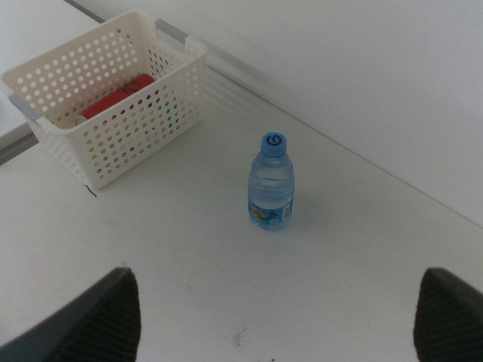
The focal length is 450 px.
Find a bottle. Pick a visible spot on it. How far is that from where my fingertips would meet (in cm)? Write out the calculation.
Where the fingertips would meet: pixel (275, 305), depth ≈ 11.9 cm
Bottle: pixel (272, 167), depth ≈ 57.0 cm
Forward = object depth - fingertip depth = 57.0 - 11.9 = 45.1 cm
Right of the fingertips ≈ 2.4 cm
Down from the fingertips ≈ -5.2 cm
Distance = √(forward² + right² + down²) = √(45.1² + 2.4² + (-5.2)²) = 45.5 cm
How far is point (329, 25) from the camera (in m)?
0.65
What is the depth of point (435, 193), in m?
0.70
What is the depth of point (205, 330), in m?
0.57
